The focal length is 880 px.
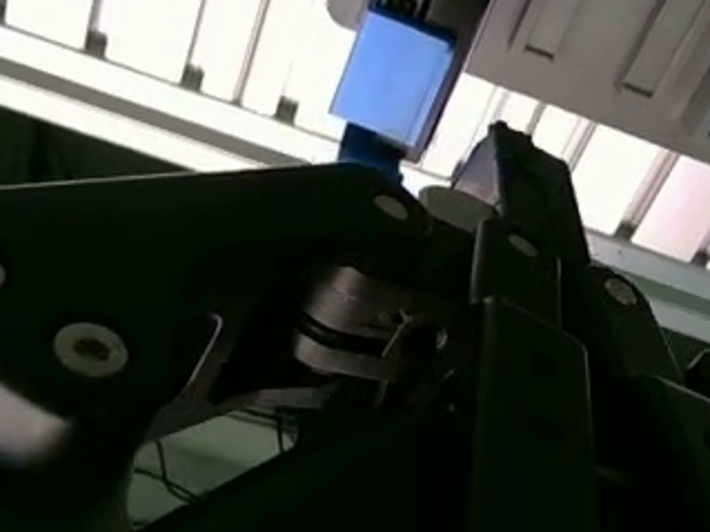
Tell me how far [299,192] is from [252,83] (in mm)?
265

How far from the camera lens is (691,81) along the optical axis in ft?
1.093

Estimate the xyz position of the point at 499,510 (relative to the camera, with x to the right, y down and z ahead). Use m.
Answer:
(0.012, 0.020, 0.072)

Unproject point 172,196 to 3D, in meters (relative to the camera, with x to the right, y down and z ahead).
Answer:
(-0.020, -0.008, 0.102)

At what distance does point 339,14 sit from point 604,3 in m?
0.101

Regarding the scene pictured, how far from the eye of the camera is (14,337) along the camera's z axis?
0.077 metres

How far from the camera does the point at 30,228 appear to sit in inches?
3.50

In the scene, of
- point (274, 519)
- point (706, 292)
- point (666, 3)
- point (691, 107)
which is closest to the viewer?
point (274, 519)

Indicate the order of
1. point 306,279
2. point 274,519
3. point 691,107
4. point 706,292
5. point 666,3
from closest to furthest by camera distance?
point 274,519 < point 306,279 < point 666,3 < point 691,107 < point 706,292

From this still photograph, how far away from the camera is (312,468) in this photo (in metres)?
0.080

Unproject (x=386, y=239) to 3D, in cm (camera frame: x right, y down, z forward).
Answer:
(0.4, -0.3, 11.3)

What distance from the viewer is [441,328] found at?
11.2 centimetres

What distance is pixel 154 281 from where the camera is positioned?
0.293 ft

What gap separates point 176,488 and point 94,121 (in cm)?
121.2

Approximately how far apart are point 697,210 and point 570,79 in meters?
0.091

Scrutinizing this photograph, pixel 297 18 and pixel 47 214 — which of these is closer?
pixel 47 214

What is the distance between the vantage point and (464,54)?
0.191 m

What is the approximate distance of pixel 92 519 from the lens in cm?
7.8

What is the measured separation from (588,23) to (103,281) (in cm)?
28.1

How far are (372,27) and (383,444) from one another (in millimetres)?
122

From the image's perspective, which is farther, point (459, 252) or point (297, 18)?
point (297, 18)

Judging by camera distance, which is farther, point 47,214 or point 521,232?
point 521,232

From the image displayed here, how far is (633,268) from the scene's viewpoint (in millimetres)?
399
